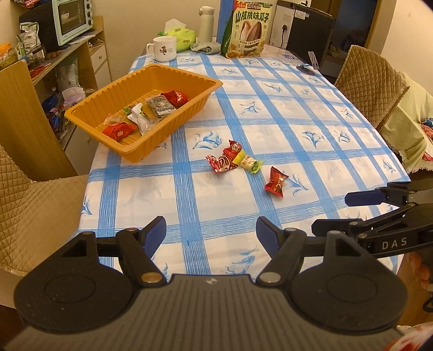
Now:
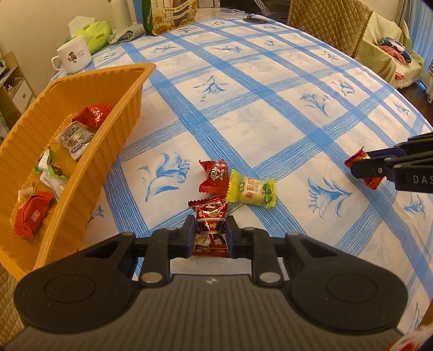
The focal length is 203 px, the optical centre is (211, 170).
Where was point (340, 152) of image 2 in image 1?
[312, 167]
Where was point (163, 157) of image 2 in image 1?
[209, 133]
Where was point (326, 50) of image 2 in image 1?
[348, 109]
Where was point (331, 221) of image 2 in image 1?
[287, 195]
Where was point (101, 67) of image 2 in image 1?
[182, 66]
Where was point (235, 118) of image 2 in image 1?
[256, 129]
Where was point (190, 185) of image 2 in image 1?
[218, 149]
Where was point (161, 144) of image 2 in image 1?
[211, 127]
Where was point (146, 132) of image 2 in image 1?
[204, 118]
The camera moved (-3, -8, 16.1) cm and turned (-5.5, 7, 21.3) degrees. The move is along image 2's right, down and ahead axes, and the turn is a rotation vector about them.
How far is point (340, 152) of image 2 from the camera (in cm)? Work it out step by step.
Same point in image 1: (312, 167)
Lens distortion: too large to triangulate
Depth ≈ 21.4 cm
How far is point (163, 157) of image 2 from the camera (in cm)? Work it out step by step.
Same point in image 1: (209, 133)
Lens distortion: small
Without the rotation = (209, 133) rotated by (5.5, -7, -21.3) degrees = (167, 120)
Disparity in y = 120 − 157 = -37 px
Pixels from centre = 120 − 170 = -50 px
Depth = (focal length × move down − pixels from centre × move ahead) ÷ disparity = (203 × (-8) − (-50) × 16.1) ÷ (-37) = (-1624 − (-805)) ÷ (-37) = -819 ÷ (-37) = 22.1 cm
